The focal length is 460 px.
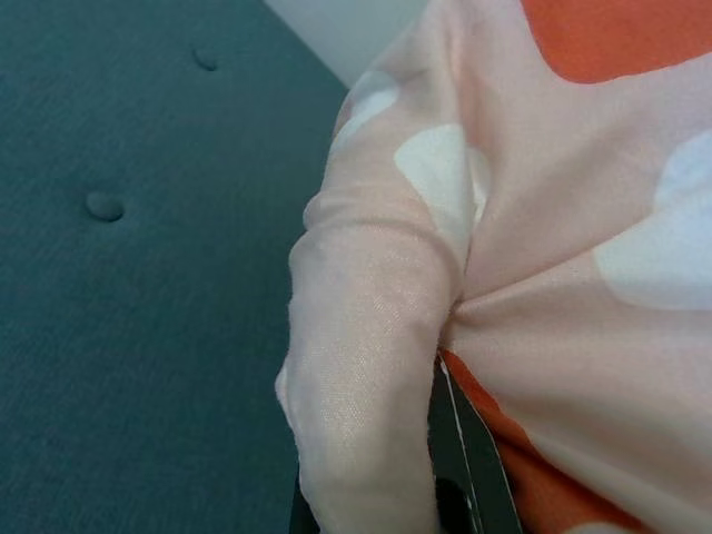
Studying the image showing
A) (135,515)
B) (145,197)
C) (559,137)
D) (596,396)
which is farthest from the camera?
(145,197)

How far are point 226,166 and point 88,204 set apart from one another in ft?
0.38

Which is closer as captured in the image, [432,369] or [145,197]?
[432,369]

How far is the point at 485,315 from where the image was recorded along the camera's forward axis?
0.10 metres

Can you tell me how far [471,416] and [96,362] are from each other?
214 millimetres

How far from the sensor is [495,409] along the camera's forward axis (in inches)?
3.40

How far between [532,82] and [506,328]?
6.3 centimetres

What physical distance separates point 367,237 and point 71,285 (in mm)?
206

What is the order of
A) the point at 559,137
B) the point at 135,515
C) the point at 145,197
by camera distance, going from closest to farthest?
1. the point at 559,137
2. the point at 135,515
3. the point at 145,197

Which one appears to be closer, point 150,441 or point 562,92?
point 562,92

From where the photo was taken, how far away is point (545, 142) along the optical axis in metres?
0.10

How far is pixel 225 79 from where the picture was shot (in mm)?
399

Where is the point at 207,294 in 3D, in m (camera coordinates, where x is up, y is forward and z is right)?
(-0.018, 0.287, -0.095)

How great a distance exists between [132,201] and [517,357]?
26.2 centimetres

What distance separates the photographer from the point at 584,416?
75 mm

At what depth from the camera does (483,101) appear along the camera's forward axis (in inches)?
4.70

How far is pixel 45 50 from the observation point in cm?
28.5

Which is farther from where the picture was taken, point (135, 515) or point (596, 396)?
point (135, 515)

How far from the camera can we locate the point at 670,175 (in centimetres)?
8.7

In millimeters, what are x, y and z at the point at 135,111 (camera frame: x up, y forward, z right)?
(107, 312, -154)

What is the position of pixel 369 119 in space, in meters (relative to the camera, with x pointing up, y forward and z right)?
(0.040, 0.124, 0.003)

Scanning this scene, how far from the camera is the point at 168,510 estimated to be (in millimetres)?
219

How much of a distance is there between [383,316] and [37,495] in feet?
0.65
